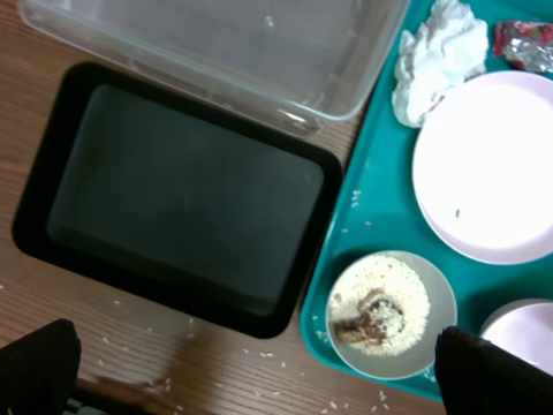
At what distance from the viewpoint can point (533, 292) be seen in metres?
0.402

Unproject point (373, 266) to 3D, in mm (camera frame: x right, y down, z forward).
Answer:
(97, 59, 379)

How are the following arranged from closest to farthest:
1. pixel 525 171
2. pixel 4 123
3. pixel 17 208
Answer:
pixel 17 208
pixel 4 123
pixel 525 171

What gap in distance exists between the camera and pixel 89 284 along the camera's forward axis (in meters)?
0.372

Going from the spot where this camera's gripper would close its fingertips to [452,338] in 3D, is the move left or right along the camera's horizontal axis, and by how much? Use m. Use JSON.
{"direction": "right", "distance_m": 0.047}

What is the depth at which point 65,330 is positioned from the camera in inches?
3.40

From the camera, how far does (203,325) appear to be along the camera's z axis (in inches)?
15.01

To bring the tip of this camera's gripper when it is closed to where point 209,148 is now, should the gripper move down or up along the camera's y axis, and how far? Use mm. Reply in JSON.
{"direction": "up", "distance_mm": 93}

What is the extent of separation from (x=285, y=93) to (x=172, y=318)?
0.837ft

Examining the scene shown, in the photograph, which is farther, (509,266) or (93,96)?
(509,266)

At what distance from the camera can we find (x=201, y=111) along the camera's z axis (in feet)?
1.190

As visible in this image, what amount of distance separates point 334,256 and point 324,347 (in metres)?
0.095

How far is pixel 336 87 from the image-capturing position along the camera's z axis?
0.375 meters

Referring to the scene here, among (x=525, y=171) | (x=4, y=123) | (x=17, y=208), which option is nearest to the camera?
(x=17, y=208)

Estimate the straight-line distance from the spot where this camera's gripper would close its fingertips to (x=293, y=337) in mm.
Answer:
311

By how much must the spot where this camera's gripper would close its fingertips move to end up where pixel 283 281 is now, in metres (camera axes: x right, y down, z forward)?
(0.012, 0.042, 0.288)

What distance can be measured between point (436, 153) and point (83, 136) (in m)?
0.354

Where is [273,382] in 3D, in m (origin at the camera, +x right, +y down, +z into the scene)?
(-0.004, 0.182, 0.389)

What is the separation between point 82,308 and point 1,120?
20.6cm

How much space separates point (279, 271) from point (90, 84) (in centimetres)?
26.3

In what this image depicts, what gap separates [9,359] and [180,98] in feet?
1.057

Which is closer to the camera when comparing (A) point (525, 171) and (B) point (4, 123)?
(B) point (4, 123)

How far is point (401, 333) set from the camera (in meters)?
0.372

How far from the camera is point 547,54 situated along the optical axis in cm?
37.4

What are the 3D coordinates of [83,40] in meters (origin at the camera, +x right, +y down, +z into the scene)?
(-0.185, -0.160, 0.349)

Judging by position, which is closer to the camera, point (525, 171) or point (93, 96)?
point (93, 96)

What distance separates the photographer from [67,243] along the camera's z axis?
14.49 inches
